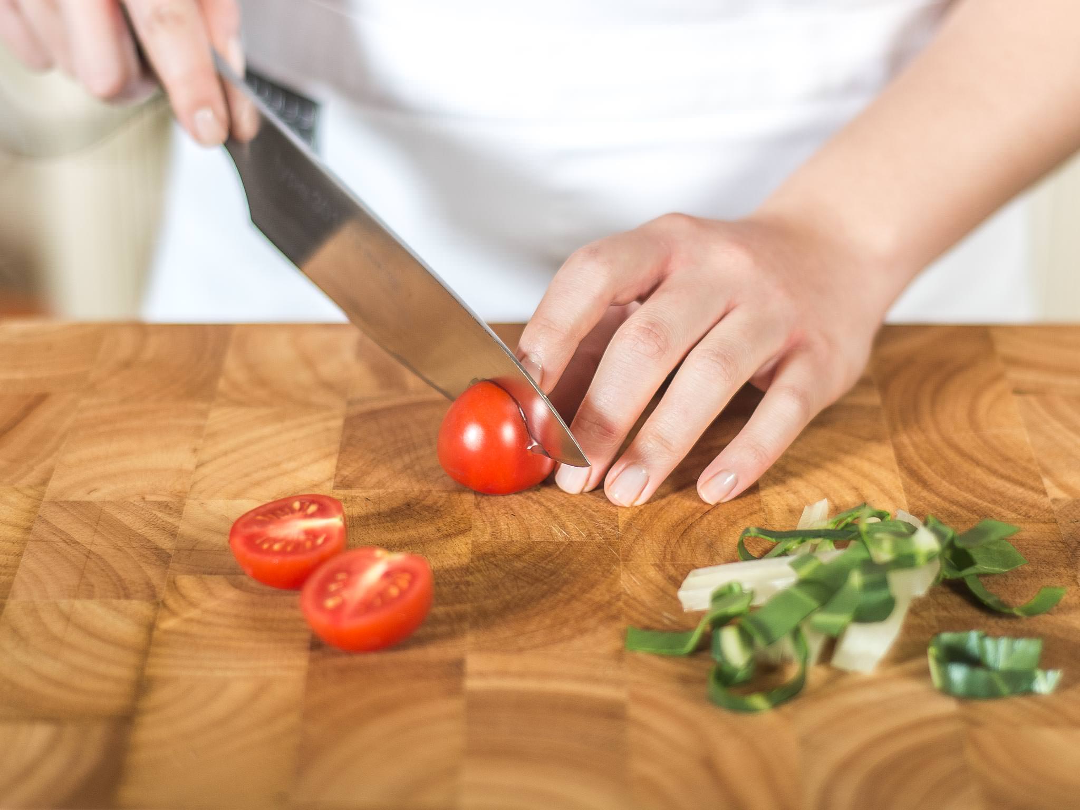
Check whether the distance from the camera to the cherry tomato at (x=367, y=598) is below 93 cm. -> yep
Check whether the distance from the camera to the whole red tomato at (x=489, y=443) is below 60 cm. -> yep
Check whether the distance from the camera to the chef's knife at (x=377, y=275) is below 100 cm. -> yep
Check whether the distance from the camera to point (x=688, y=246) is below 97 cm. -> yep
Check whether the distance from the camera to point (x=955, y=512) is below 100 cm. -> yep
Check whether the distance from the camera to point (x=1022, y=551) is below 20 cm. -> nope
